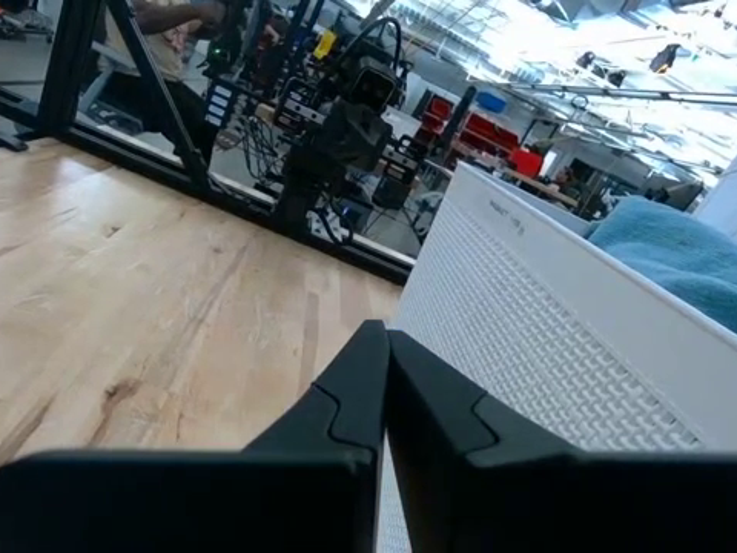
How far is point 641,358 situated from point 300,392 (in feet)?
0.996

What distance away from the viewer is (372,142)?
564 millimetres

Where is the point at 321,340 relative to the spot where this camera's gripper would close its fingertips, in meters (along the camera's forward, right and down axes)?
(0.392, -0.050, 0.046)

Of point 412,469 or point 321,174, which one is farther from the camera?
point 321,174

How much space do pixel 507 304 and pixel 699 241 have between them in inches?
7.63

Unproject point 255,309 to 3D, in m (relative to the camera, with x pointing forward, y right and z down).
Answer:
(0.497, -0.115, 0.034)

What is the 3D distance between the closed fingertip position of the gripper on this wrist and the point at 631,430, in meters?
0.078

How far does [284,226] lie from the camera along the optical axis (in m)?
0.733

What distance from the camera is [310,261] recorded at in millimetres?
691

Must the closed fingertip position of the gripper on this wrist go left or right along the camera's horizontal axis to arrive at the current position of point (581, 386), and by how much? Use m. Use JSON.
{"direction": "right", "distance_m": 0.066}

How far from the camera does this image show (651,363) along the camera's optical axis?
0.140 m

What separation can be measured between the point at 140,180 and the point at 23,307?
14.42 inches

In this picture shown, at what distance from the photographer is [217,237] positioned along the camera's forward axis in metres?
0.610

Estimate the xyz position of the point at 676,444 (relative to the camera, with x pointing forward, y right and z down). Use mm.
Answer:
(124, 73, 40)

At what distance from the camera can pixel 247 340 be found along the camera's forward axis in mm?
438

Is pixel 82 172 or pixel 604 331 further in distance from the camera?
pixel 82 172

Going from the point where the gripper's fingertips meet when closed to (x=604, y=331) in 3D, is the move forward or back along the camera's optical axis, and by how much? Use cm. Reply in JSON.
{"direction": "forward", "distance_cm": 5.3}

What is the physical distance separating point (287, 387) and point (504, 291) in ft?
0.753

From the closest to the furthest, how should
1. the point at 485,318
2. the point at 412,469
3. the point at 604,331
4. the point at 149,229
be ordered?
the point at 412,469
the point at 604,331
the point at 485,318
the point at 149,229

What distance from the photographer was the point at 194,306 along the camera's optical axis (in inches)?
17.54

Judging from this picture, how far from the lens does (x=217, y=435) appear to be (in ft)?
1.050

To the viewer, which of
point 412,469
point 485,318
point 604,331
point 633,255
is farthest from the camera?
point 633,255

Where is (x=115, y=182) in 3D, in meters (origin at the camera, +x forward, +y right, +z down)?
(0.617, -0.327, -0.122)

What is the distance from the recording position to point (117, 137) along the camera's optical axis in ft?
2.313

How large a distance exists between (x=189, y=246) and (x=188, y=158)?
19.1 centimetres

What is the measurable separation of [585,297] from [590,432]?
47 mm

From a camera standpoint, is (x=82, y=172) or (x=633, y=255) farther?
(x=82, y=172)
